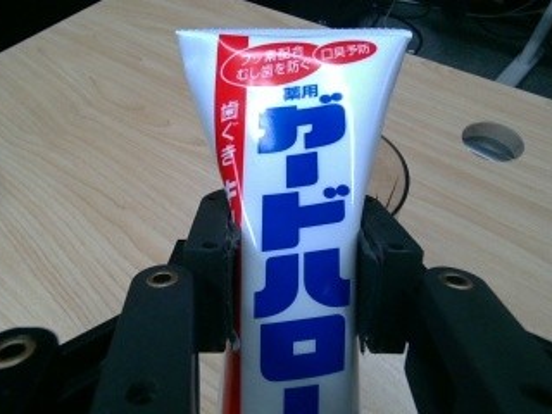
The distance from the camera to the spot at 183,304 is 2.5 in.
The spot at 7,69 and the spot at 78,352 differ in depth, and the closer of them is the spot at 78,352.
Ranking the spot at 126,271 and the spot at 376,268 by depth, the farther comes out as the spot at 126,271.
The direct distance between the spot at 154,66 and the tube located at 297,214 works out to 16.0 in.
The spot at 376,268 and the spot at 7,69 are 21.0 in apart.
